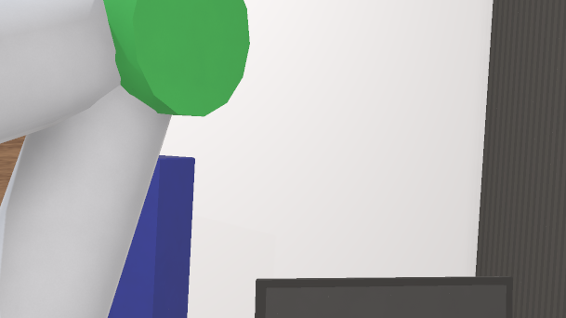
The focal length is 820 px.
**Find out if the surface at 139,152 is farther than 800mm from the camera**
no

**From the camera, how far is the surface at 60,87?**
430mm

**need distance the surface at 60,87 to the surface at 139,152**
62mm

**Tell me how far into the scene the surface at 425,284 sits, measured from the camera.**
902mm

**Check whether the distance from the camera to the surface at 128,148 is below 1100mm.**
yes

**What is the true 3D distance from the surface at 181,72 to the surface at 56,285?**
135mm

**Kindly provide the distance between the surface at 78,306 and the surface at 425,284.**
533mm

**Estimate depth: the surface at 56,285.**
439mm

